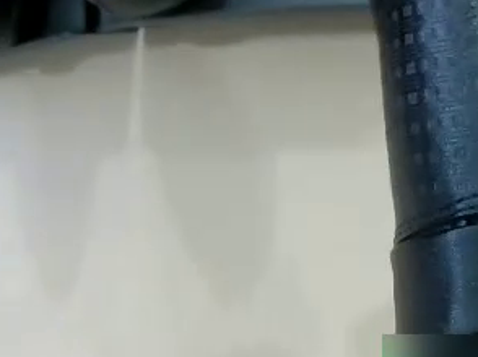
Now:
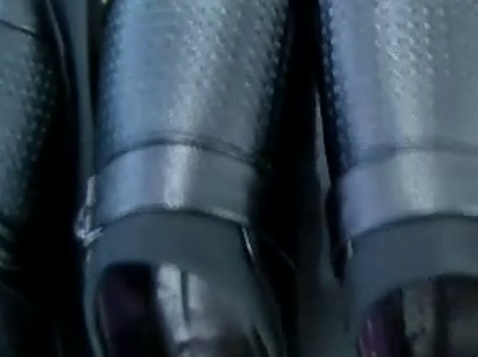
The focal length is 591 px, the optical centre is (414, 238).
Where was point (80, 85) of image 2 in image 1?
out of view
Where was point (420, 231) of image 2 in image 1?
out of view
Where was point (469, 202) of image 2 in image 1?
out of view
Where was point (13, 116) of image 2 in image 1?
out of view
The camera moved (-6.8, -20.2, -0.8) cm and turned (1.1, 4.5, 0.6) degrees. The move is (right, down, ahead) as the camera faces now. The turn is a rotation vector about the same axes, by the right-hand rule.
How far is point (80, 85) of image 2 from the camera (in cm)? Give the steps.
Same point in image 1: out of view, so can't triangulate
Estimated depth: about 22.5 cm
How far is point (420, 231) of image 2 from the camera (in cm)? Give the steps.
Same point in image 1: out of view, so can't triangulate
Estimated depth: about 14.1 cm
